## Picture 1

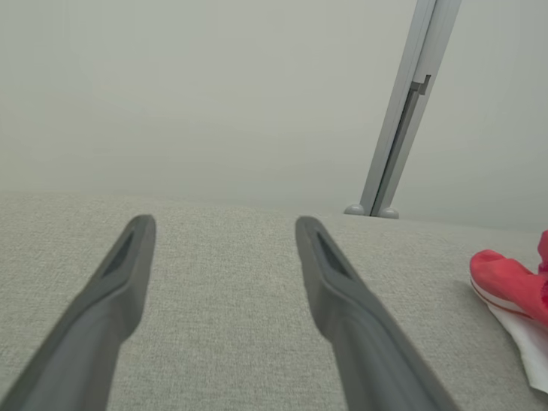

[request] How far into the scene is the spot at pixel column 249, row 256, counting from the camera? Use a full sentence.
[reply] From where the picture was taken, the spot at pixel column 249, row 256 is about 33.6 centimetres away.
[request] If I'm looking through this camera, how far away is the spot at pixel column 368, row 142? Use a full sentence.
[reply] Relative to the camera, the spot at pixel column 368, row 142 sits at a depth of 70.4 centimetres.
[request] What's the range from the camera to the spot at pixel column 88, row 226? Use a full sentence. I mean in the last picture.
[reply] Relative to the camera, the spot at pixel column 88, row 226 sits at a depth of 35.0 centimetres.
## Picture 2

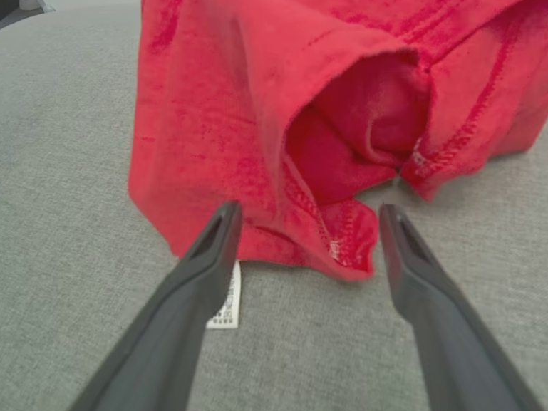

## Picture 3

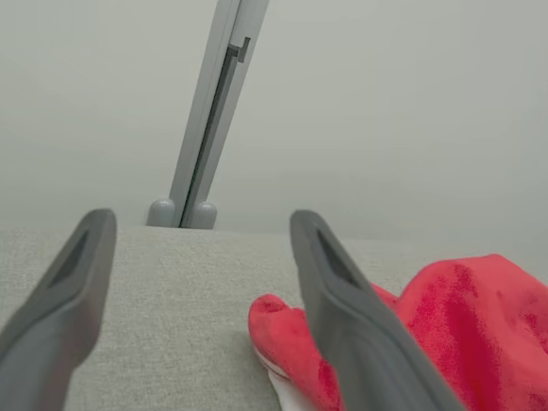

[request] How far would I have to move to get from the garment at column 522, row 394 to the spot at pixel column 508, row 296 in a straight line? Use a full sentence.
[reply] The distance from the garment at column 522, row 394 to the spot at pixel column 508, row 296 is 6.0 centimetres.
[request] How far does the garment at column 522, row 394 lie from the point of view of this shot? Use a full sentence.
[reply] The estimated depth of the garment at column 522, row 394 from the camera is 19.2 centimetres.
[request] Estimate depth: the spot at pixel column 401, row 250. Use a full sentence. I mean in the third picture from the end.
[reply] Along the camera's viewing axis, the spot at pixel column 401, row 250 is 38.4 centimetres out.
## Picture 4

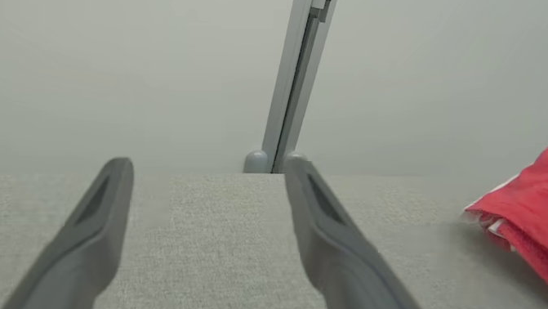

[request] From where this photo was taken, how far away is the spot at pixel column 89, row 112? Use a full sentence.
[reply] The photo places the spot at pixel column 89, row 112 at a depth of 57.9 centimetres.
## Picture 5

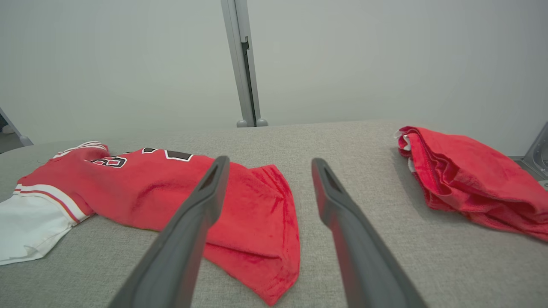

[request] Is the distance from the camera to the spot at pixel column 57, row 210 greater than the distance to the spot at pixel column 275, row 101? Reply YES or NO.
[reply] NO.
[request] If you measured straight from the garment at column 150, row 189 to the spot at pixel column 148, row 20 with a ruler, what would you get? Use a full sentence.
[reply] In the real scene, the garment at column 150, row 189 and the spot at pixel column 148, row 20 are separated by 57.1 centimetres, point to point.
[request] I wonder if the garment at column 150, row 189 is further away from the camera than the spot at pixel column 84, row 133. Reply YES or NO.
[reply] NO.
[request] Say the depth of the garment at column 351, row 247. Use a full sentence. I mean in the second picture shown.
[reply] The distance between the lens and the garment at column 351, row 247 is 14.4 centimetres.
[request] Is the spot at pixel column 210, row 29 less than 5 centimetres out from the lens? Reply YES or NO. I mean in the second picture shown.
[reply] NO.
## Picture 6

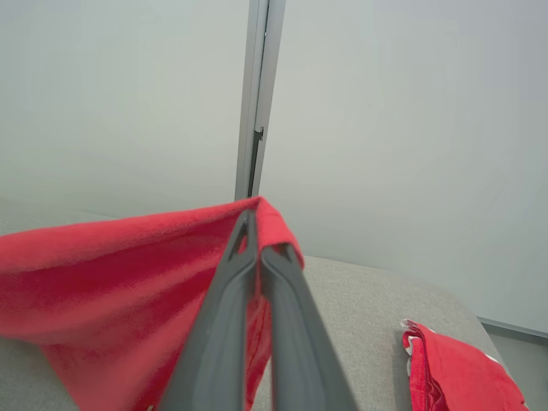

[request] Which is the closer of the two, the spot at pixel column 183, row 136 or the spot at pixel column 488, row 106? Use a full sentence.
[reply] Of the spot at pixel column 183, row 136 and the spot at pixel column 488, row 106, nearest the camera position is the spot at pixel column 488, row 106.
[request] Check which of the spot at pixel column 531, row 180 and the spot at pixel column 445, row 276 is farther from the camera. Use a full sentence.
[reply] Depth comparison of the spot at pixel column 531, row 180 and the spot at pixel column 445, row 276: the farther is the spot at pixel column 445, row 276.
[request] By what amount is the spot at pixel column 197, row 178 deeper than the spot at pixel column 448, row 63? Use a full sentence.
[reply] The difference in camera distance, the spot at pixel column 197, row 178 minus the spot at pixel column 448, row 63, is 21.4 centimetres.
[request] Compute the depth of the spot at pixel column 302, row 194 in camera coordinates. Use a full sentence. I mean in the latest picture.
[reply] Along the camera's viewing axis, the spot at pixel column 302, row 194 is 72.3 centimetres out.
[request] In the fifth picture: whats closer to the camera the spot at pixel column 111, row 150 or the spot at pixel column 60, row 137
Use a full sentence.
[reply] For the spot at pixel column 111, row 150 versus the spot at pixel column 60, row 137, closer to the camera is the spot at pixel column 111, row 150.
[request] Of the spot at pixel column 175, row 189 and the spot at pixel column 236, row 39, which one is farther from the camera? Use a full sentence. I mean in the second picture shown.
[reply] Of the spot at pixel column 236, row 39 and the spot at pixel column 175, row 189, the one sitting further away is the spot at pixel column 175, row 189.
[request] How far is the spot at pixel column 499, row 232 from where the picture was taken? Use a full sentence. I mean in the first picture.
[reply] In camera coordinates, the spot at pixel column 499, row 232 has a depth of 47.4 centimetres.
